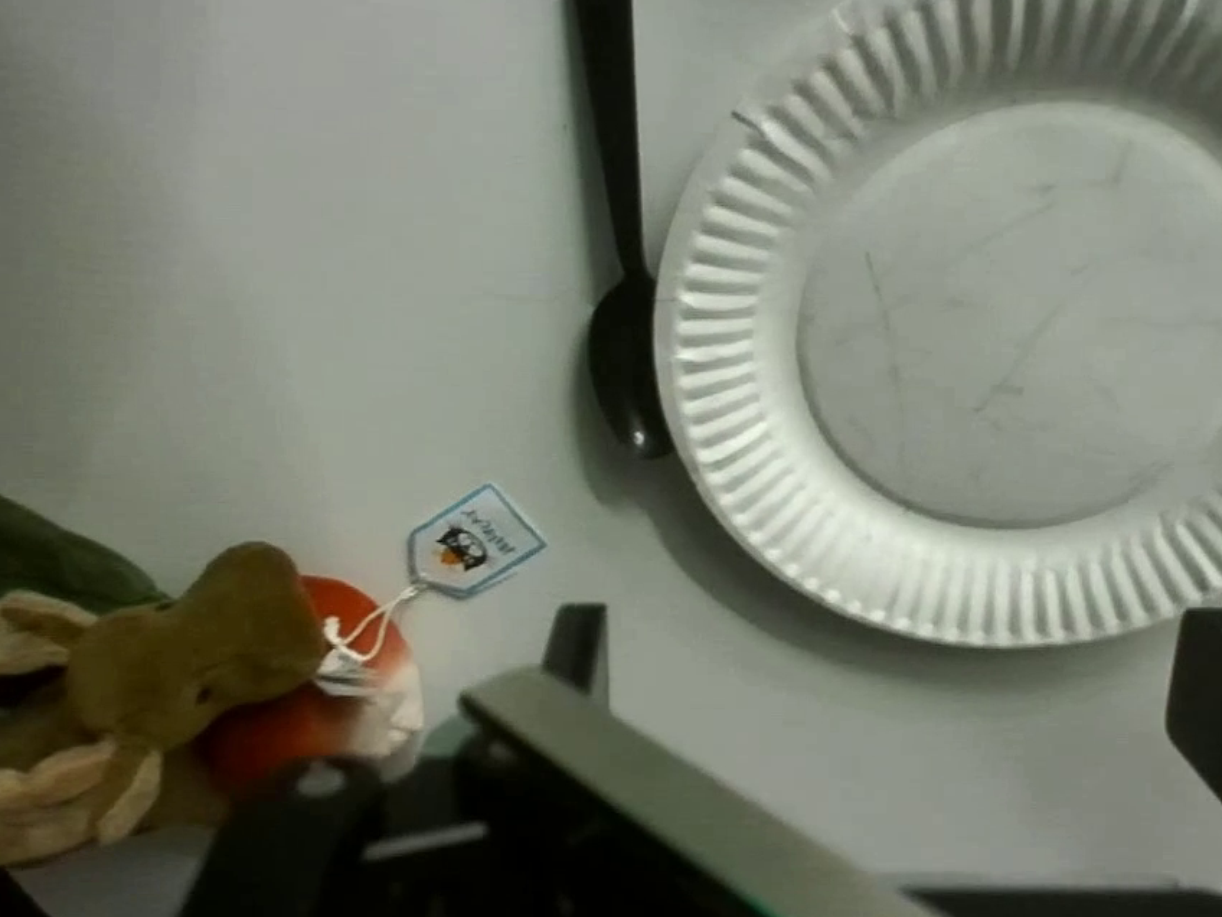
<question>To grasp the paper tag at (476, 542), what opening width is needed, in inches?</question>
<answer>1.4 in wide.</answer>
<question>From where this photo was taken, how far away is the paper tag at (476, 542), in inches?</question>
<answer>15.4 in from the camera.</answer>
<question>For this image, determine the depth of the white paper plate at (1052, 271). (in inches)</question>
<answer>12.4 in or so.</answer>
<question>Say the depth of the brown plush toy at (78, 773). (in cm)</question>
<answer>30.8 cm.</answer>
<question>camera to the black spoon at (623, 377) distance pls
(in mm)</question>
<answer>Looks like 336 mm.</answer>
